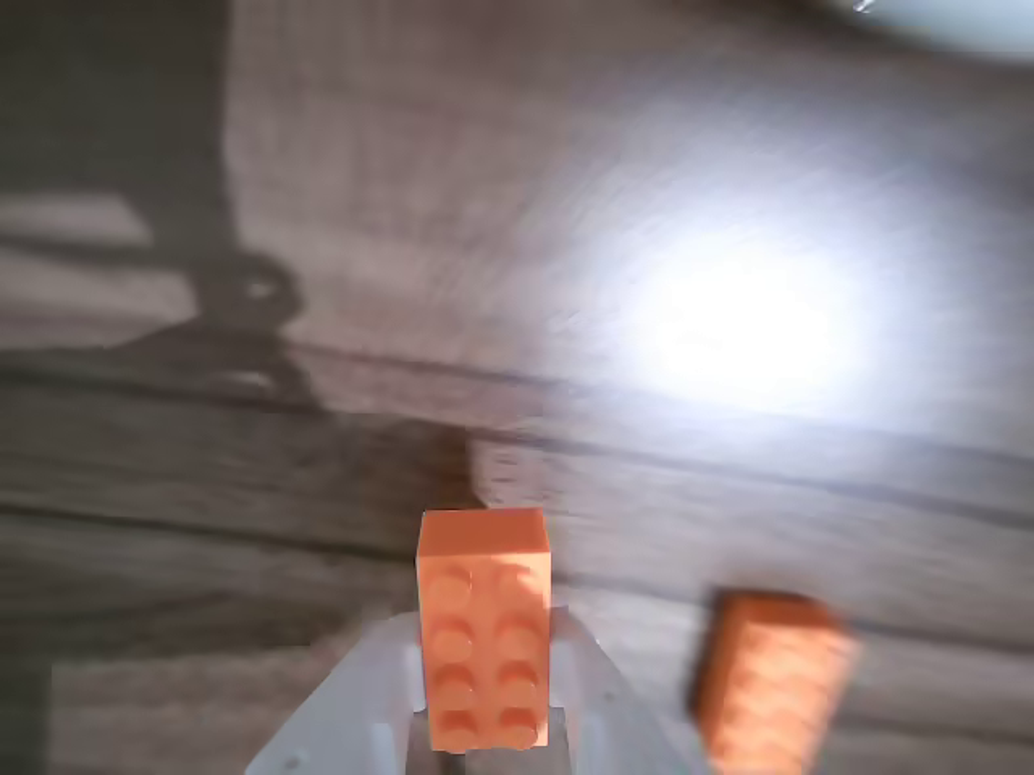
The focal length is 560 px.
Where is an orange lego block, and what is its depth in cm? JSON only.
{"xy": [482, 561], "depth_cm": 7.9}
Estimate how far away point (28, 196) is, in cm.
7.7
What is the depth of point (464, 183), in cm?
7.8
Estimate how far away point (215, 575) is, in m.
0.10
